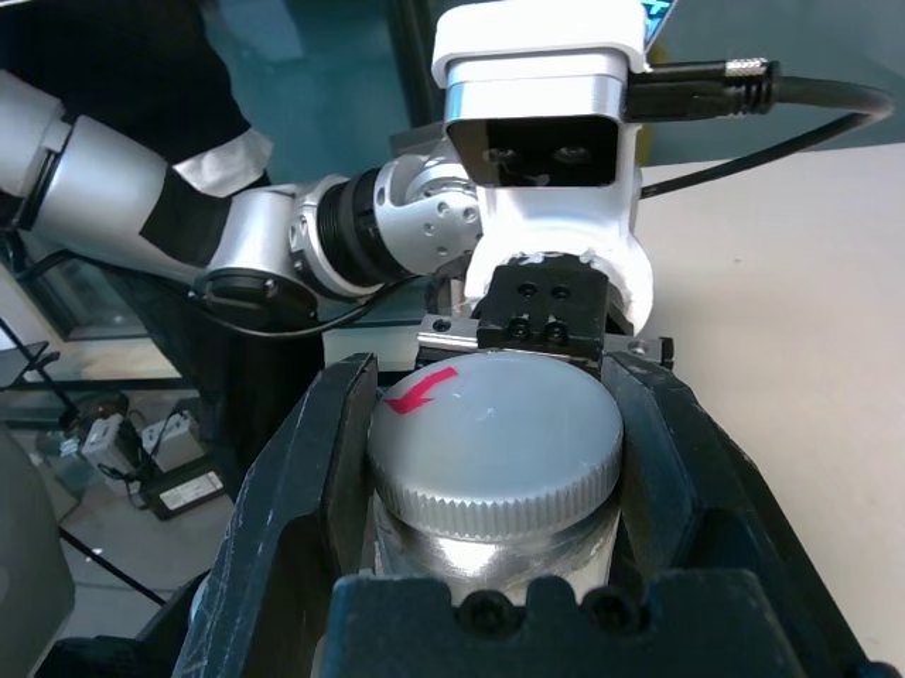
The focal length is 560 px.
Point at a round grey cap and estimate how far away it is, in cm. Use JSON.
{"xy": [495, 445], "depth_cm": 10.8}
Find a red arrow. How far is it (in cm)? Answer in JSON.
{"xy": [413, 399], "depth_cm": 12.1}
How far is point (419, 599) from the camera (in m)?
0.062
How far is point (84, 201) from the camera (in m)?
0.279
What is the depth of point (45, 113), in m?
0.269
